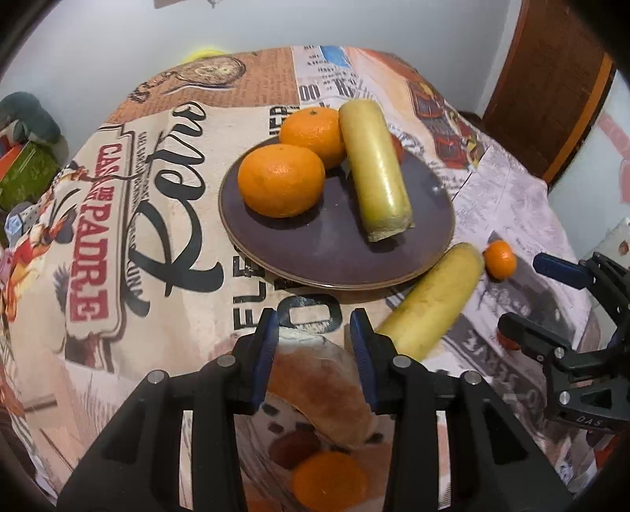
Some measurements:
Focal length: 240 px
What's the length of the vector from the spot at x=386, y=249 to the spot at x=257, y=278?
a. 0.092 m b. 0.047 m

a

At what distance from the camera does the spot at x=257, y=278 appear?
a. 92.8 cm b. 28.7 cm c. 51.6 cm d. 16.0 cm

d

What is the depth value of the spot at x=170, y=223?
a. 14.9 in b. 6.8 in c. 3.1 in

b

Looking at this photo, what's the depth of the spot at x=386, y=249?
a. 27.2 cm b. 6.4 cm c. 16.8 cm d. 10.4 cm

c

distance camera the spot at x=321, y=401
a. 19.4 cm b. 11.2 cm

b

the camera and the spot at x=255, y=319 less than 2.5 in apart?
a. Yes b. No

b

